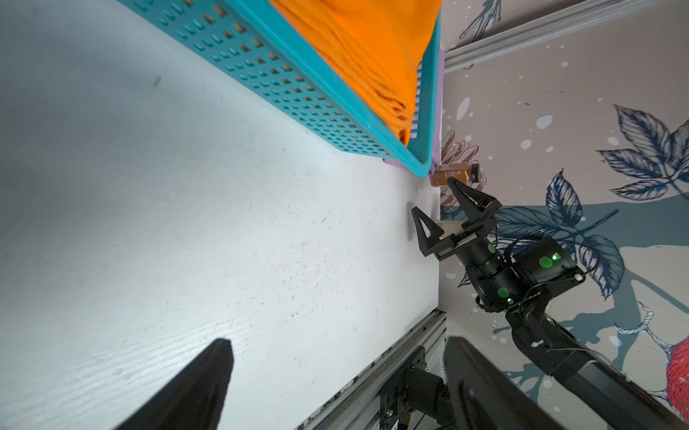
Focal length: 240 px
Q1. Along the gripper's axis, how far is the basket at pixel <240, 34> ahead of the jaws in millimetres? Roughly is fine.
A1. About 98 mm

Q2. how far left-right is the basket at pixel <240, 34> relative to the hand
I need it in millimetres. Roughly is fine.
A2. Left: 56 mm

Q3. Relative to the claw's center line in the wrist camera, how far up or down is the basket at pixel <240, 34> in millimetres? Roughly is fine.
A3. Up: 109 mm

